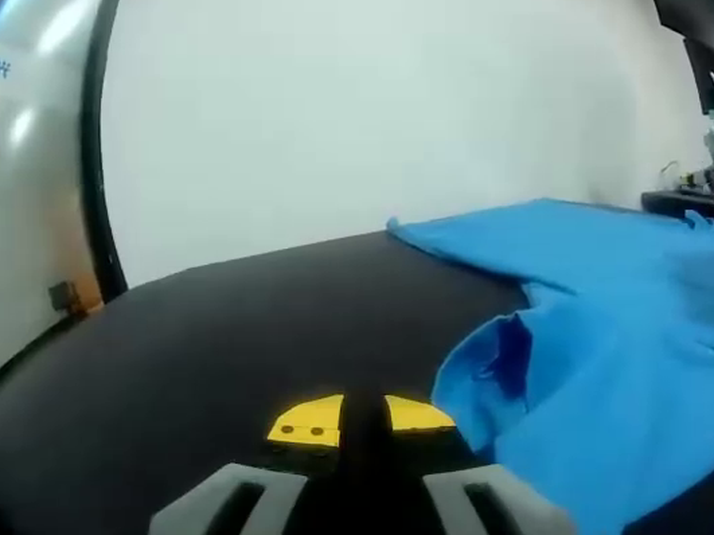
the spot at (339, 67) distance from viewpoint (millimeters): 520
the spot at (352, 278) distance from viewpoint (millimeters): 310
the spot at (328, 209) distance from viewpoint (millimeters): 602
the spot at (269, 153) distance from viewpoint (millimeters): 548
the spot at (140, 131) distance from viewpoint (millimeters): 464
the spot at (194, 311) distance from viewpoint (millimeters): 287
